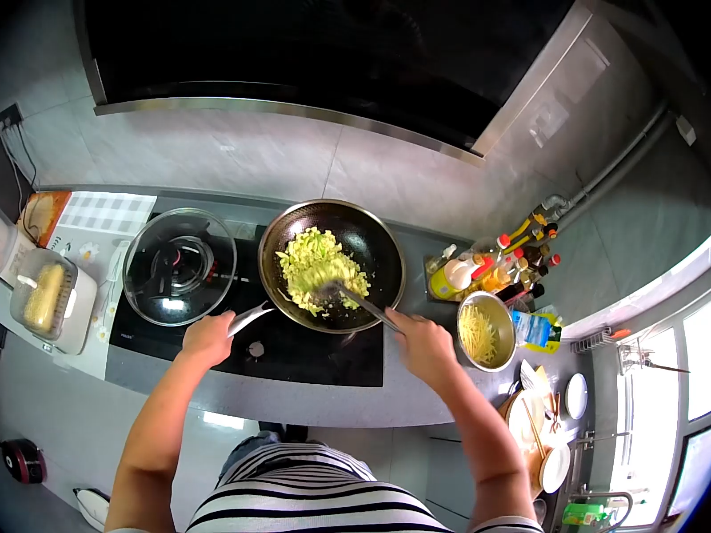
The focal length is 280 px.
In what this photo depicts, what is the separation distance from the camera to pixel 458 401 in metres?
0.330

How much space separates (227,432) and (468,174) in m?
1.439

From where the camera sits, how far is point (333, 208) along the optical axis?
2.237ft

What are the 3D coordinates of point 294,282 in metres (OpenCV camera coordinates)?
(-0.140, 0.037, 0.621)

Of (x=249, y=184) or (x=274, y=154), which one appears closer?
(x=274, y=154)

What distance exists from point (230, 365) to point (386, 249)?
50.7cm

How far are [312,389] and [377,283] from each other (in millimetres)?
304

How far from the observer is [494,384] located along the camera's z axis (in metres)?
0.749

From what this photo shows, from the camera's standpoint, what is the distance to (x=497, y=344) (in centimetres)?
75.5

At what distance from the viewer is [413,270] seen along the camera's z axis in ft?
2.834

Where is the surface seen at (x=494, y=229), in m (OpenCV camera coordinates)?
(0.507, -0.137, 0.898)

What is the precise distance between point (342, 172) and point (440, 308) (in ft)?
1.717

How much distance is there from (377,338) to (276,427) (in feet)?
2.871

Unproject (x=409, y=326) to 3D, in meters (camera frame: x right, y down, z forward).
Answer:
(0.083, 0.090, 0.401)

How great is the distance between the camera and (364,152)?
2.059 ft

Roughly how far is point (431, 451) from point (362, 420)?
97.4 cm

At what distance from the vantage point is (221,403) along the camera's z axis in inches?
20.51

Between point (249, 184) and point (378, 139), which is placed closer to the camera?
point (378, 139)

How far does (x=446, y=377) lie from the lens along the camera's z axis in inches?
13.66

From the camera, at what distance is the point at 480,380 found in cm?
73.3
